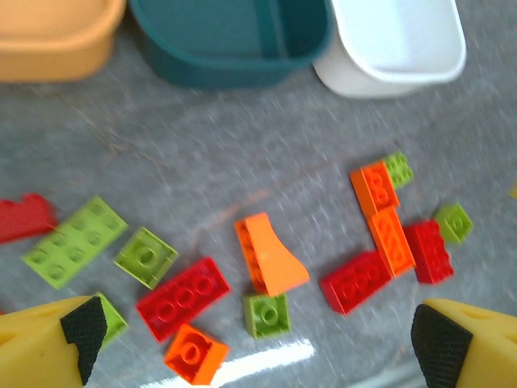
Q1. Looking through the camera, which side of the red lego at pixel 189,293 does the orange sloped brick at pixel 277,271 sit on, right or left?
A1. Right

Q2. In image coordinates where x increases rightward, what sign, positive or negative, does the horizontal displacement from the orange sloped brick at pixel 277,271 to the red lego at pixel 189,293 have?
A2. Negative

